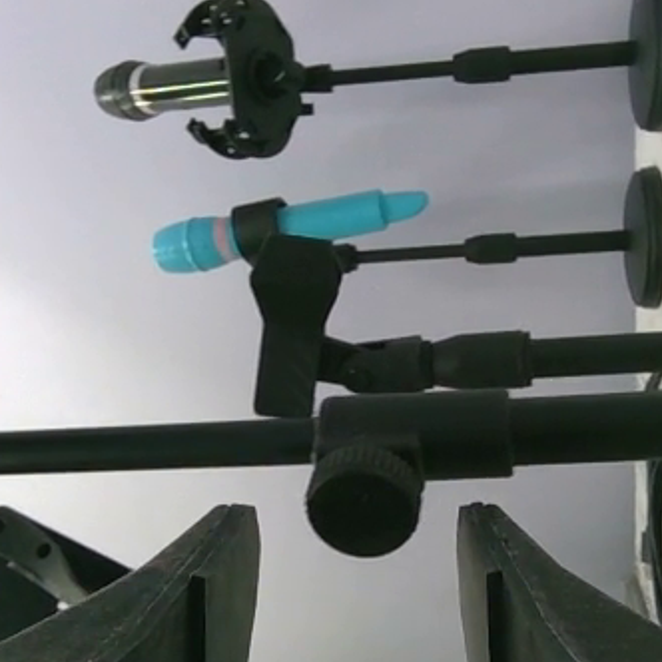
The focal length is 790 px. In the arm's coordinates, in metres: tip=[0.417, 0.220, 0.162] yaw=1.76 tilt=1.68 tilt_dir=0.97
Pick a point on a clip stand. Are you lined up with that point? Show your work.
Clip stand: at (258, 80)
Spot straight below the gripper: (373, 518)
Gap right in the picture ≈ 0.365 m, after correcting for the viewing angle (in raw pixels, the point is left of the landing spot)
Gap up in the picture ≈ -0.206 m, after correcting for the viewing angle (in raw pixels, the point is above the landing spot)
Picture right, in the arm's axes = (cos(yaw), sin(yaw)) = (cos(1.76), sin(1.76)) = (-0.188, 0.982)
Picture up, in the arm's axes = (-sin(yaw), cos(yaw)) = (-0.982, -0.188)
Move = gap right × picture right + gap up × picture up = 0.365 × (-0.188, 0.982) + (-0.206) × (-0.982, -0.188) = (0.134, 0.397) m
Goal = tip + move = (0.417, 0.220) + (0.134, 0.397) = (0.551, 0.617) m
Distance to move = √(0.134² + 0.397²) = 0.419 m
Lined up (within 0.02 m)? 0.419 ≥ 0.02, so no
